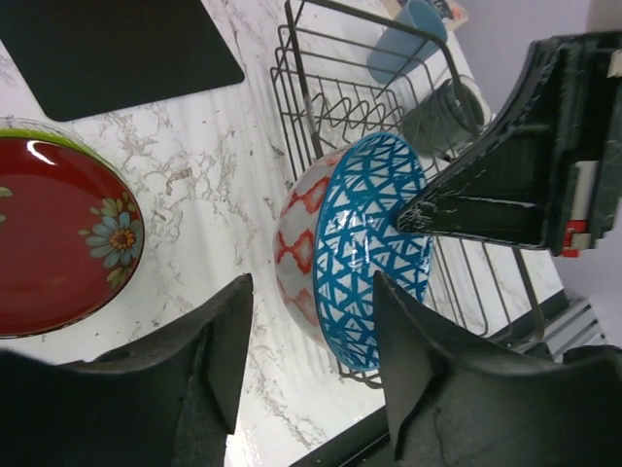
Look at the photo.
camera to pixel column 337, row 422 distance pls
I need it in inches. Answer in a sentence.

The distance between the lens and pixel column 337, row 422 is 15.4 inches.

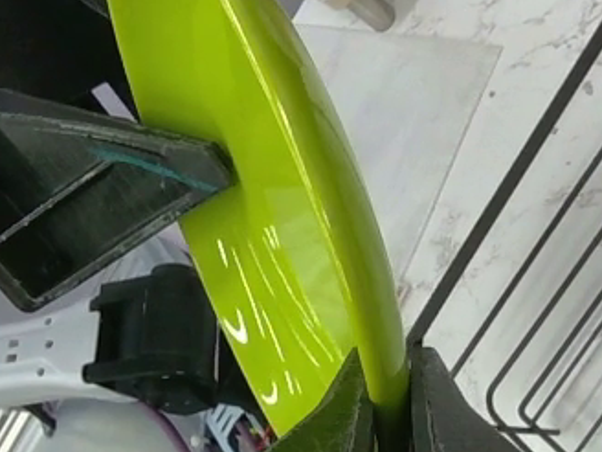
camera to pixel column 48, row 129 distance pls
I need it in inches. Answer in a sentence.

The distance between the lens and pixel column 48, row 129 is 8.4 inches.

